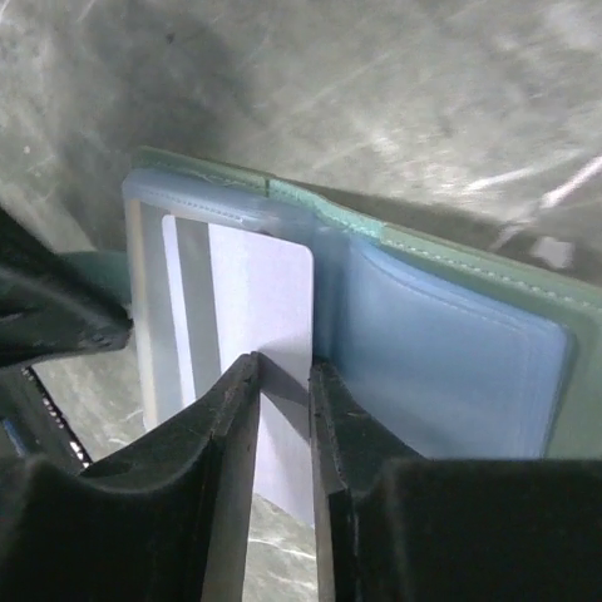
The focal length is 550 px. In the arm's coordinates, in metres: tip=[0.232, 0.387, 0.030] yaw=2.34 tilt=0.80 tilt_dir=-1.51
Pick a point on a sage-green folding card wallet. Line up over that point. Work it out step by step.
Sage-green folding card wallet: pixel (497, 358)
Where the gripper would land: (284, 366)
Gap right in the picture ≈ 0.053 m
Gap up in the picture ≈ 0.014 m
Picture right, in the arm's axes = (cos(yaw), sin(yaw)) = (cos(2.34), sin(2.34)) = (-0.696, 0.718)
Picture up, in the arm's axes = (-sin(yaw), cos(yaw)) = (-0.718, -0.696)
Move = gap right × picture right + gap up × picture up = 0.053 × (-0.696, 0.718) + 0.014 × (-0.718, -0.696) = (-0.047, 0.028) m
New position = tip + move = (0.232, 0.387) + (-0.047, 0.028) = (0.185, 0.415) m
Distance to move = √((-0.047)² + 0.028²) = 0.055 m
Lined up before moving (within 0.02 m)? 0.055 ≥ 0.02, so no
